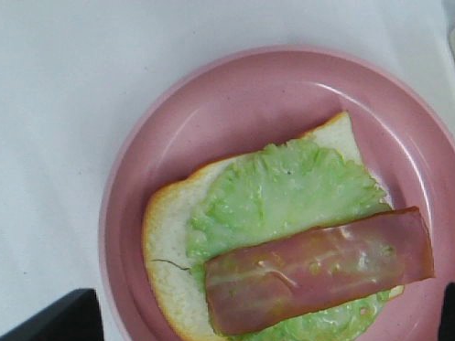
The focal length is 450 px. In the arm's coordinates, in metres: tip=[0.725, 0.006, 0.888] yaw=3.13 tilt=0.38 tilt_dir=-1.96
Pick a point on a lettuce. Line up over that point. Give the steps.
Lettuce: at (289, 187)
Where the gripper would land: (234, 255)
Offset right in the image ≈ 0.030 m
Offset up in the image ≈ 0.036 m
Image right, in the arm's axes = (cos(yaw), sin(yaw)) = (cos(3.13), sin(3.13)) = (-1.000, 0.012)
Image up, in the arm's axes = (-sin(yaw), cos(yaw)) = (-0.012, -1.000)
Move = offset right × image right + offset up × image up = 0.030 × (-1.000, 0.012) + 0.036 × (-0.012, -1.000) = (-0.030, -0.036) m
New position = tip + move = (0.725, 0.006) + (-0.030, -0.036) = (0.695, -0.030) m
Distance to move = √((-0.030)² + (-0.036)²) = 0.047 m
Lined up already (within 0.02 m)? 0.047 ≥ 0.02, so no
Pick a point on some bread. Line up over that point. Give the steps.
Bread: at (178, 293)
Where the gripper would land: (234, 255)
Offset right in the image ≈ -0.029 m
Offset up in the image ≈ -0.020 m
Image right, in the arm's axes = (cos(yaw), sin(yaw)) = (cos(3.13), sin(3.13)) = (-1.000, 0.012)
Image up, in the arm's axes = (-sin(yaw), cos(yaw)) = (-0.012, -1.000)
Move = offset right × image right + offset up × image up = -0.029 × (-1.000, 0.012) + (-0.020) × (-0.012, -1.000) = (0.029, 0.020) m
New position = tip + move = (0.725, 0.006) + (0.029, 0.020) = (0.754, 0.026) m
Distance to move = √(0.029² + 0.020²) = 0.035 m
Lined up already (within 0.02 m)? 0.035 ≥ 0.02, so no
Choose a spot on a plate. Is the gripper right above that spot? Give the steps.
Plate: at (255, 98)
Where the gripper would land: (234, 255)
Offset right in the image ≈ 0.013 m
Offset up in the image ≈ 0.088 m
Image right, in the arm's axes = (cos(yaw), sin(yaw)) = (cos(3.13), sin(3.13)) = (-1.000, 0.012)
Image up, in the arm's axes = (-sin(yaw), cos(yaw)) = (-0.012, -1.000)
Move = offset right × image right + offset up × image up = 0.013 × (-1.000, 0.012) + 0.088 × (-0.012, -1.000) = (-0.014, -0.088) m
New position = tip + move = (0.725, 0.006) + (-0.014, -0.088) = (0.711, -0.082) m
Distance to move = √((-0.014)² + (-0.088)²) = 0.089 m
Lined up (within 0.02 m)? 0.089 ≥ 0.02, so no
